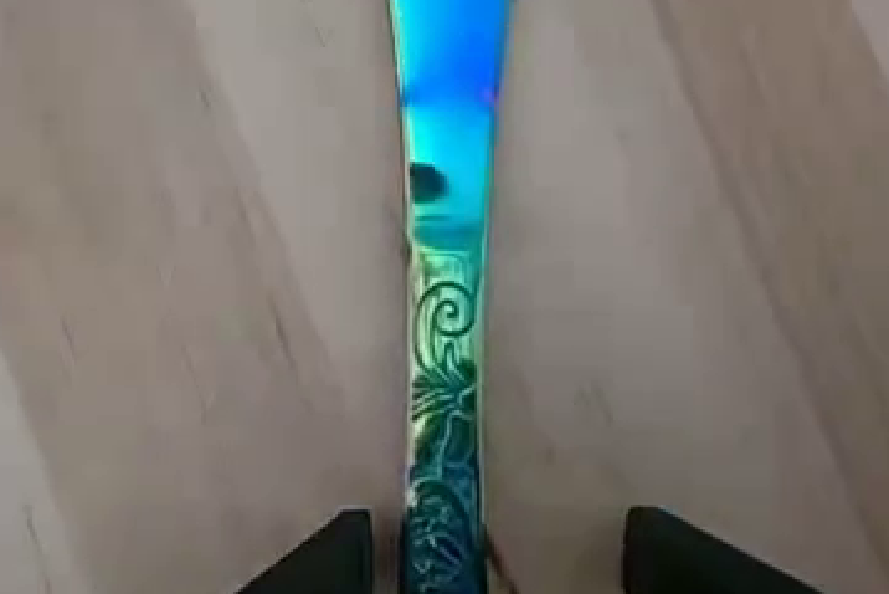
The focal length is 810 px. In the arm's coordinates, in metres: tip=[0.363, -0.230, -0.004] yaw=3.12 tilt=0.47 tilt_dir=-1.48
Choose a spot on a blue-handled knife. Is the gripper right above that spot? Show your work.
Blue-handled knife: at (445, 421)
Going straight down, the gripper lands at: (497, 539)
Gap right in the image: about -0.007 m
Gap up in the image: about 0.016 m
Image right, in the arm's axes = (cos(yaw), sin(yaw)) = (cos(3.12), sin(3.12)) = (-1.000, 0.022)
Image up, in the arm's axes = (-sin(yaw), cos(yaw)) = (-0.022, -1.000)
Move = gap right * image right + gap up * image up = -0.007 * (-1.000, 0.022) + 0.016 * (-0.022, -1.000) = (0.007, -0.016) m
Goal = tip + move = (0.363, -0.230) + (0.007, -0.016) = (0.370, -0.246) m
Distance to move = sqrt(0.007^2 + (-0.016)^2) = 0.017 m
Lined up (within 0.02 m)? 0.017 < 0.02, so yes
